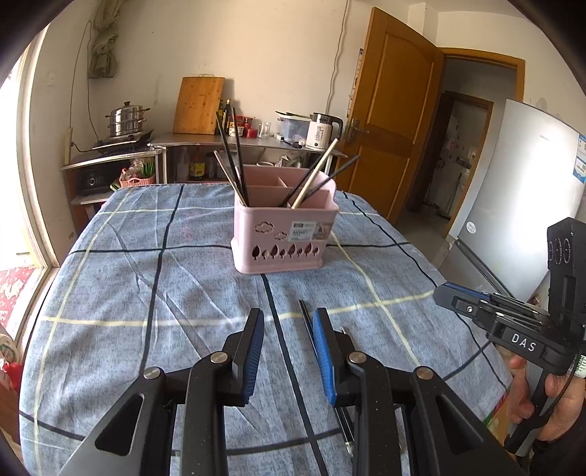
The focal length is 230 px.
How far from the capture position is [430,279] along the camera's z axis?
0.402m

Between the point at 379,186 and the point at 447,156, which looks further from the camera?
the point at 447,156

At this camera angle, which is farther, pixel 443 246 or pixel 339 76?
pixel 443 246

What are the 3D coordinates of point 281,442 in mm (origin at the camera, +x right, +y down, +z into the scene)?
(-8, 175, 158)

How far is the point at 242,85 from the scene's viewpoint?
1.242 meters

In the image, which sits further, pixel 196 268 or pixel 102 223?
pixel 102 223

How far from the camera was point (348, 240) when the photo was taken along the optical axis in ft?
1.531

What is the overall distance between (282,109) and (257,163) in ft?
1.556

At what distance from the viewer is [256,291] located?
1.021ft

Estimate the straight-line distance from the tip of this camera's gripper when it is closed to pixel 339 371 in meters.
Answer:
0.061

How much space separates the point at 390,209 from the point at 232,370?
206.7 cm

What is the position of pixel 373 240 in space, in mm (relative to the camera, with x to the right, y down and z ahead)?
(190, -36, 492)

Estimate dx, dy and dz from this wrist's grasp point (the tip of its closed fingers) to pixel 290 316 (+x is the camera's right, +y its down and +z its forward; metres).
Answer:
(0.000, 0.044, 0.156)

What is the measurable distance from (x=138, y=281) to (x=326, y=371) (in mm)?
308

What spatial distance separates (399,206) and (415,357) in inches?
74.98

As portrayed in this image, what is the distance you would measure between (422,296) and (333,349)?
36.0 centimetres

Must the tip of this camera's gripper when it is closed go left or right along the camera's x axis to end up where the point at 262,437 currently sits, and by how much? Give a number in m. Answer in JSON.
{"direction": "left", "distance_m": 0.026}

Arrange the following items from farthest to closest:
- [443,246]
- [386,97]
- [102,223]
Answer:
[443,246]
[386,97]
[102,223]

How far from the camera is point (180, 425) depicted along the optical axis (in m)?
0.147

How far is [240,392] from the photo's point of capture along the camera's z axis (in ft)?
0.217

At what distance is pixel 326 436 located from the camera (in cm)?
16.8

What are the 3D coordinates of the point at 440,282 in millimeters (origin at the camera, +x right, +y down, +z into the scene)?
(316, 56, 397)

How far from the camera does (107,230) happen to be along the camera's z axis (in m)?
0.344

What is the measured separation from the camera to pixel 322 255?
40.9 cm

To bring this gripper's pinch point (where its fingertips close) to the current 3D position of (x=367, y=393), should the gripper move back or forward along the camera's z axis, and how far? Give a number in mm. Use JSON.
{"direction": "back", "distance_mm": 71}

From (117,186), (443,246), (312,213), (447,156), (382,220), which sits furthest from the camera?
(447,156)

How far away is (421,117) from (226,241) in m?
1.859
